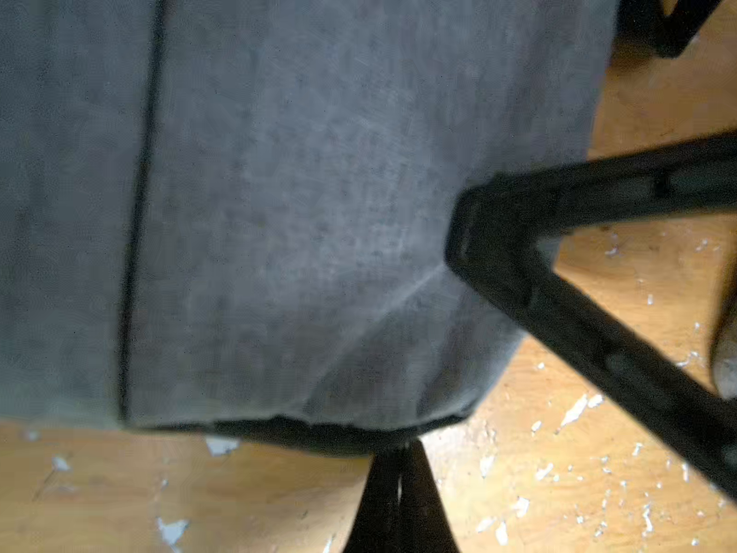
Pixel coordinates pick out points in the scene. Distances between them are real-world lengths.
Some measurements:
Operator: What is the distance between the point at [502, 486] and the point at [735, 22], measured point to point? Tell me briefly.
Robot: About 18.6 cm, straight-line.
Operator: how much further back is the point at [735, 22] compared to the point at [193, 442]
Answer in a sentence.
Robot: I'd say 2.5 cm.
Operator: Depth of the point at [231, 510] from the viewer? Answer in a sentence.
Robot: Its depth is about 8.8 cm.
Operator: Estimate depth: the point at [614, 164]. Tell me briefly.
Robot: 5.7 cm or so.
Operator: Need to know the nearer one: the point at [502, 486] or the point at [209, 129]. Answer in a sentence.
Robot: I'd say the point at [209, 129].
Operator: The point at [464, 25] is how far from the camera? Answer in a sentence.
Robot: Its depth is about 6.7 cm.
